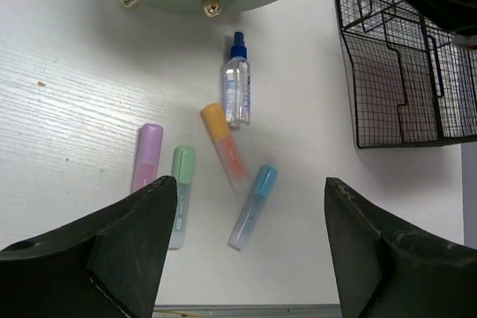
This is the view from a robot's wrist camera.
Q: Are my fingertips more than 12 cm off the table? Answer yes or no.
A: yes
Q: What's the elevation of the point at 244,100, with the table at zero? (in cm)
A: 2.4
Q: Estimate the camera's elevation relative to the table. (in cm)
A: 39.7
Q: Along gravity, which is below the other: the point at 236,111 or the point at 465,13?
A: point at 236,111
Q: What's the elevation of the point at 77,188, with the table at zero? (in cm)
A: 0.0
